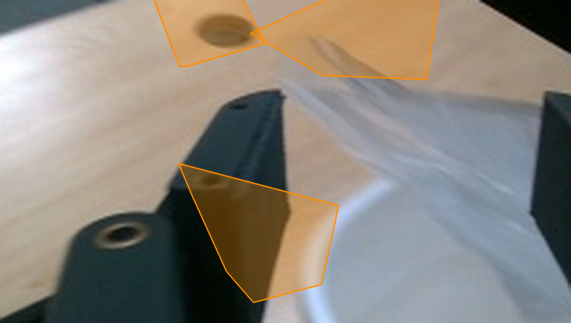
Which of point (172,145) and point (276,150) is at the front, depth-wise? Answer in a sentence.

Between point (172,145) and point (276,150), the lens is nearest to point (276,150).

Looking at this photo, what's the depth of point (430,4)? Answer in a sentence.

The distance between the lens and point (430,4) is 56.4 cm.

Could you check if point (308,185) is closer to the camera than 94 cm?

yes

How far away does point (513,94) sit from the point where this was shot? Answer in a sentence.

The distance from the camera to point (513,94) is 47.3 cm.

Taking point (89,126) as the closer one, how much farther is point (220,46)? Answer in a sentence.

The offset in depth of point (220,46) relative to point (89,126) is 7.4 cm.

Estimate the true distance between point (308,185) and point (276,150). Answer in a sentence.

Taking depth into account, point (308,185) and point (276,150) are 28.8 cm apart.

